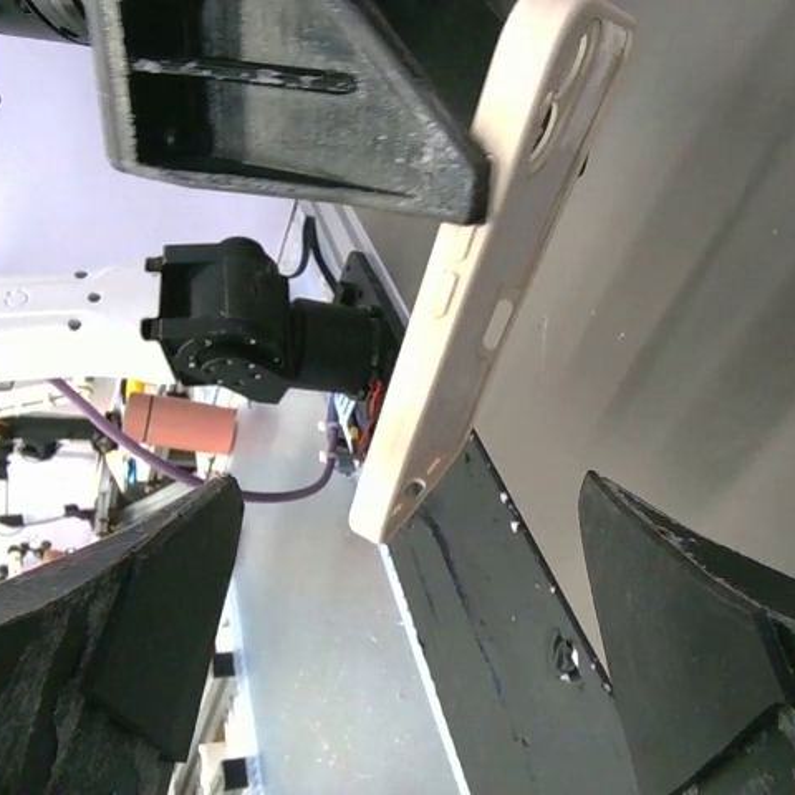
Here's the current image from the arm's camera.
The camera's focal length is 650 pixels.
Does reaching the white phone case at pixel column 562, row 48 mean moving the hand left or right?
Confirmed: right.
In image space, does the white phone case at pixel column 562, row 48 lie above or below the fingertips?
The white phone case at pixel column 562, row 48 appears above the fingertips in the camera image.
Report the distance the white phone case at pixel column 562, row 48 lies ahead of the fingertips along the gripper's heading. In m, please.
Around 0.047 meters forward.
